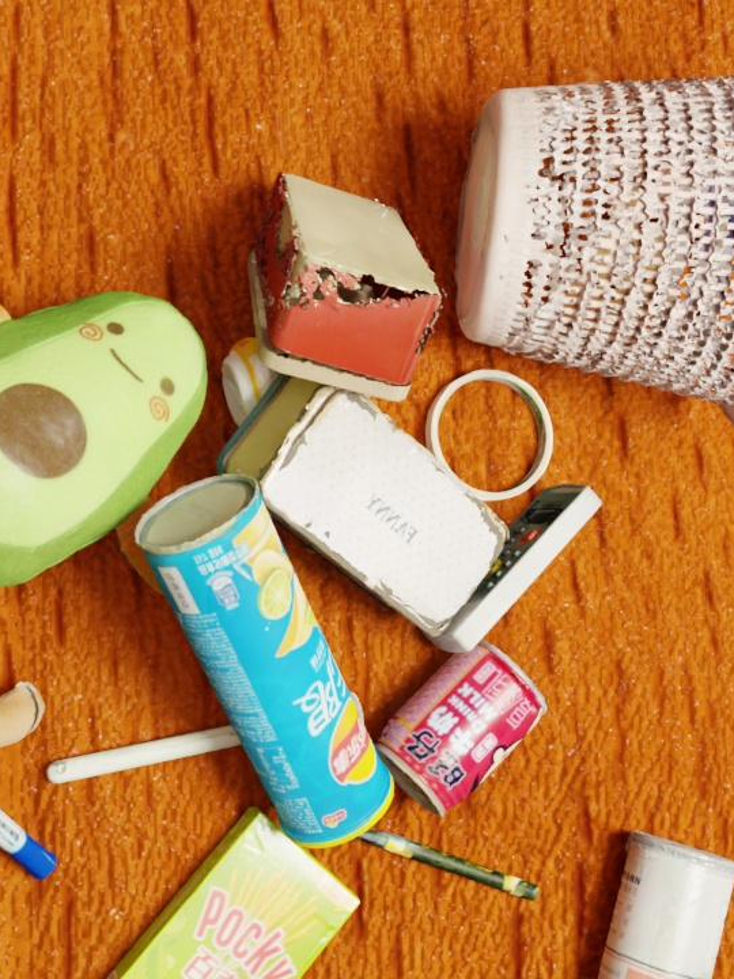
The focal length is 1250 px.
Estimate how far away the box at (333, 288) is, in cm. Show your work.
Edge pixels: (248, 254), (439, 314)
True size parallel to the image plane ≈ 11.3 cm
Size in the image = sqrt((439 - 248)^2 + (314 - 254)^2) = 200 px
Depth = focal length * true size / size in the image = 1250 * 11.3 / 200 = 70.6 cm
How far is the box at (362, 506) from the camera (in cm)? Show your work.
Edge pixels: (256, 407), (478, 583)
True size parallel to the image plane ≈ 16.5 cm
Size in the image = sqrt((478 - 256)^2 + (583 - 407)^2) = 283 px
Depth = focal length * true size / size in the image = 1250 * 16.5 / 283 = 72.9 cm
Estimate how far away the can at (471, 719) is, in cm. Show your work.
Edge pixels: (518, 666), (400, 785)
True size parallel to the image plane ≈ 10.3 cm
Size in the image = sqrt((518 - 400)^2 + (785 - 666)^2) = 168 px
Depth = focal length * true size / size in the image = 1250 * 10.3 / 168 = 76.6 cm
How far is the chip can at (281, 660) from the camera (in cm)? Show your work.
Edge pixels: (184, 486), (349, 839)
True size parallel to the image plane ≈ 21.4 cm
Size in the image = sqrt((349 - 184)^2 + (839 - 486)^2) = 390 px
Depth = focal length * true size / size in the image = 1250 * 21.4 / 390 = 68.6 cm
